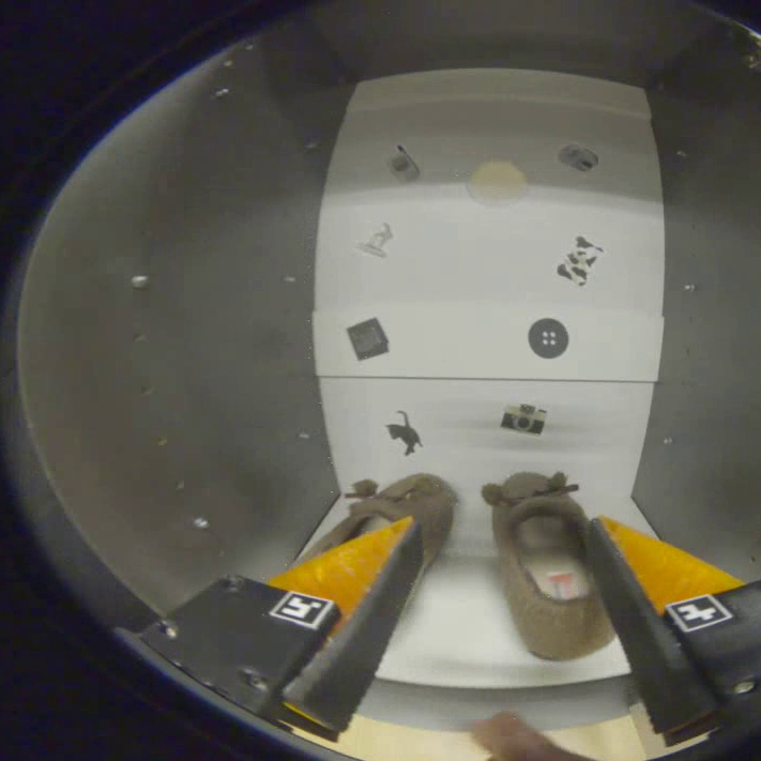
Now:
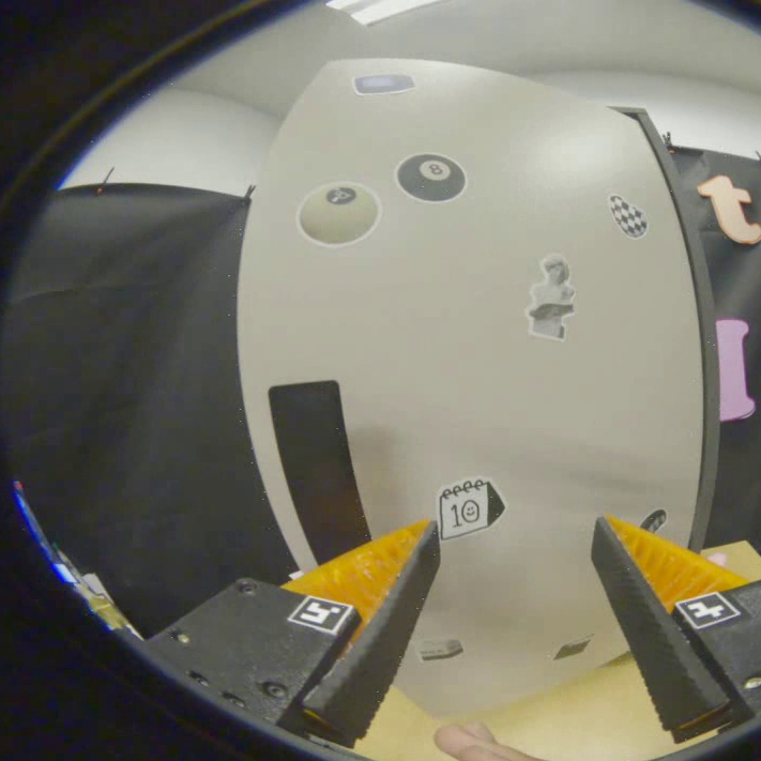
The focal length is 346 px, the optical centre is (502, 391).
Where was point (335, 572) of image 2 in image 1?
on the gripper
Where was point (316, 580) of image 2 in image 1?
on the gripper
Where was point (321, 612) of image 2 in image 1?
on the gripper
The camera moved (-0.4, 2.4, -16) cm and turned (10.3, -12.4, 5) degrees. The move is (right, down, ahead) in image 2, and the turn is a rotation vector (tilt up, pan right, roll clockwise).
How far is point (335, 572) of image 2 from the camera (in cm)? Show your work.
In image 1: it moves with the camera, so can't triangulate
Depth by eye ≈ 9.4 cm
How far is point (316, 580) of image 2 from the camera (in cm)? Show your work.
In image 1: it moves with the camera, so can't triangulate
Depth by eye ≈ 8.5 cm
